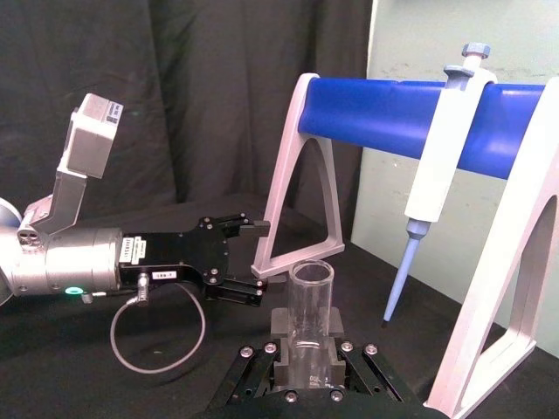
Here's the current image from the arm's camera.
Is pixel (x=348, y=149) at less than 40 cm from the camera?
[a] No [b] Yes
a

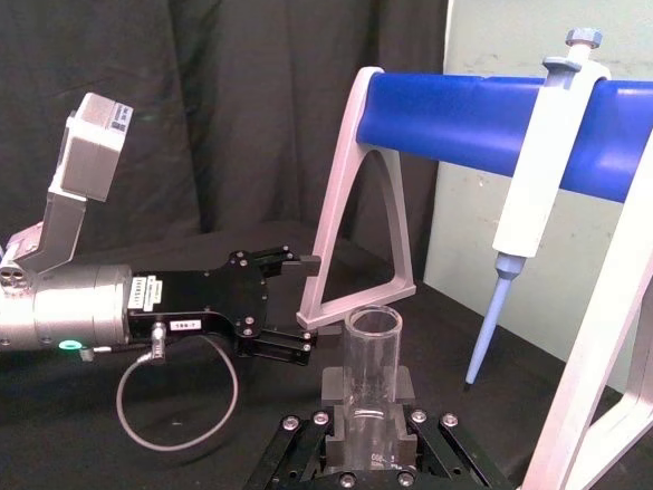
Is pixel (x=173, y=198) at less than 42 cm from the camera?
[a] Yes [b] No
b

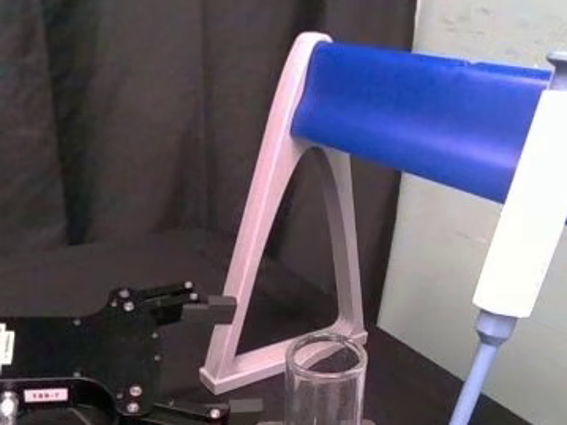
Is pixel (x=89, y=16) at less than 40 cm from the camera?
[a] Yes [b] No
b

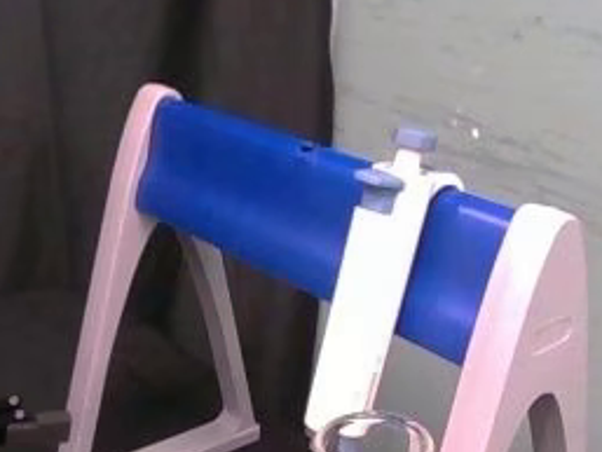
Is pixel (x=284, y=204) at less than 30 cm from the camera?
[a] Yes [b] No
b

